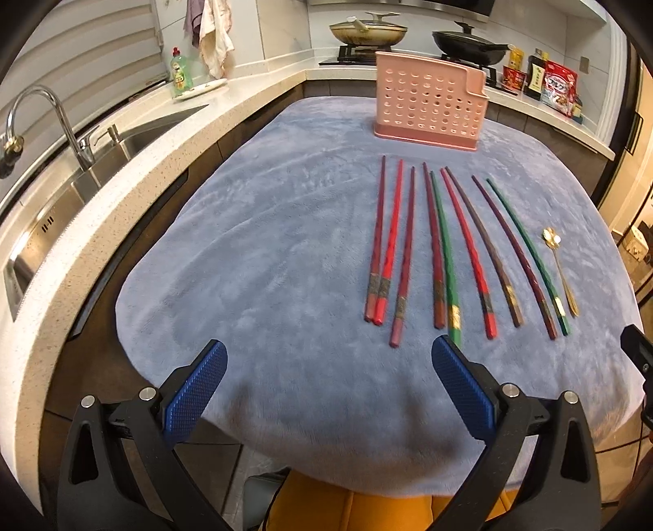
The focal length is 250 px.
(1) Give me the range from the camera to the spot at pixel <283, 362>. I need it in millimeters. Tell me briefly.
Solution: Depth: 166 mm.
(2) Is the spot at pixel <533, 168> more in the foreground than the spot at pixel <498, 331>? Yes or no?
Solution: No
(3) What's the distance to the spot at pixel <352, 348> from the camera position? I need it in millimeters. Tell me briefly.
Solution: 170 mm or so.
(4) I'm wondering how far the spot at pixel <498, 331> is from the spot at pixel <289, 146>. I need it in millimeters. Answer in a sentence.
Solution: That's roughly 366 mm.
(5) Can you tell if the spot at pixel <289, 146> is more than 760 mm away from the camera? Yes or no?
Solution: No
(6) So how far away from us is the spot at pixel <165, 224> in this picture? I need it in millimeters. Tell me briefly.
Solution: Around 304 mm.
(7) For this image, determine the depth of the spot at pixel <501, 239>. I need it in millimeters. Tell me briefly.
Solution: Estimated at 226 mm.
